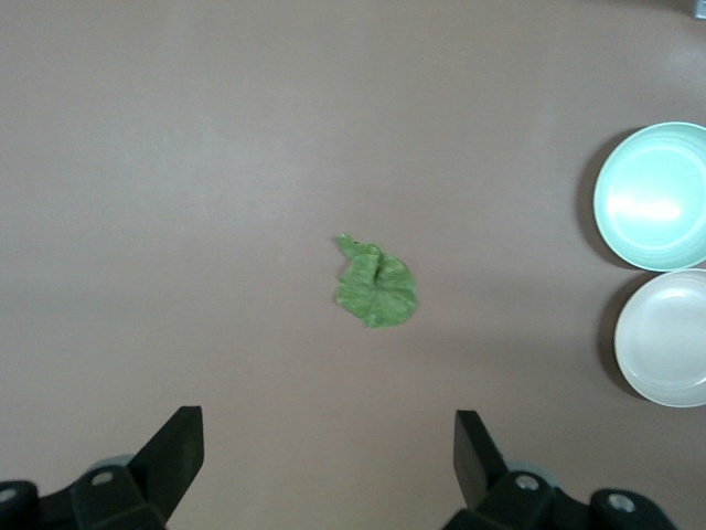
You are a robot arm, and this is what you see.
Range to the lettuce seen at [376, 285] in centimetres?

The camera is 61.0 cm from the lettuce seen at [376, 285].

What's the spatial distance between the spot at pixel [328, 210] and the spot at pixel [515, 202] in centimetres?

Estimated: 26.4 cm.

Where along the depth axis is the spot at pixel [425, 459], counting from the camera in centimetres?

Estimated at 64.1 cm.

